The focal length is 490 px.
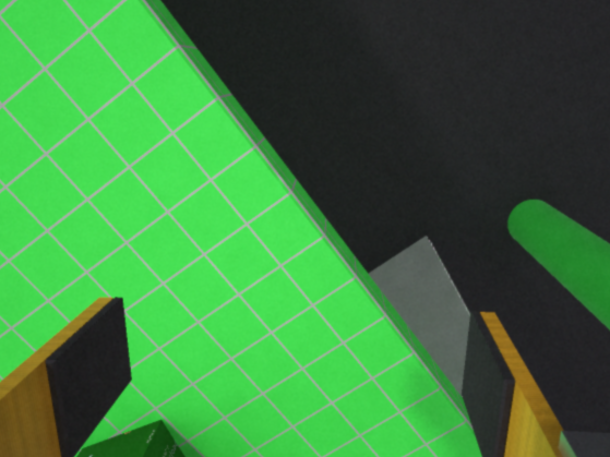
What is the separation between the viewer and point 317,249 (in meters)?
0.234

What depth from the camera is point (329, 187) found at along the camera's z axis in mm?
916

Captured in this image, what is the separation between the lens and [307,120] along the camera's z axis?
0.880 metres

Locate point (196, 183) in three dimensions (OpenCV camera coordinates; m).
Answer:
(-0.049, -0.021, 0.227)

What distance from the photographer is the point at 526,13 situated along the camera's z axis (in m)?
0.799

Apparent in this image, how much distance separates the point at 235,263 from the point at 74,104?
10.0cm

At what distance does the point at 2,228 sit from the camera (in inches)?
9.45

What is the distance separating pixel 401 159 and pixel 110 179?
2.367 ft

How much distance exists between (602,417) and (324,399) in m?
1.068

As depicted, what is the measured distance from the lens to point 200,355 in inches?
10.07

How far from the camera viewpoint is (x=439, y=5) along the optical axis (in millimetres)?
805

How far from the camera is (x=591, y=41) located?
0.805m

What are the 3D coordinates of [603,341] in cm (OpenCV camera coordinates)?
(62.8, 23.9, 98.3)

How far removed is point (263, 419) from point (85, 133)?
0.170 meters

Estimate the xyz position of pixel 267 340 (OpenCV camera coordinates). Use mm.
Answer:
(-19, 57, 251)

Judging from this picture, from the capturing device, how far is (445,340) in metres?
0.619
